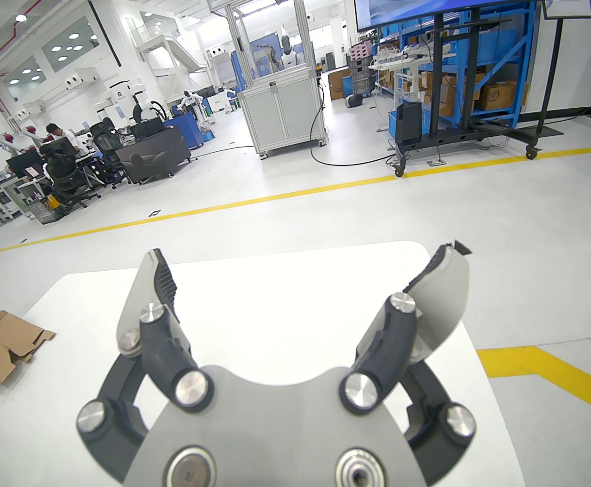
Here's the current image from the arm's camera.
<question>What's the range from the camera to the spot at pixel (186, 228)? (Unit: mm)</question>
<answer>About 2017 mm.</answer>
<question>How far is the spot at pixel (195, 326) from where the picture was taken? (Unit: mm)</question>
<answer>About 407 mm.</answer>
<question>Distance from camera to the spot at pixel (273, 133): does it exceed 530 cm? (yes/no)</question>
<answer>No.</answer>
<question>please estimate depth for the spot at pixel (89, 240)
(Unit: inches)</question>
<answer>About 91.4 in.</answer>
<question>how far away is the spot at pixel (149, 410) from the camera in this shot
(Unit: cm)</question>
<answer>About 31.0 cm.</answer>
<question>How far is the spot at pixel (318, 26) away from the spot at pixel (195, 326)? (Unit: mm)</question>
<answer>About 7417 mm.</answer>
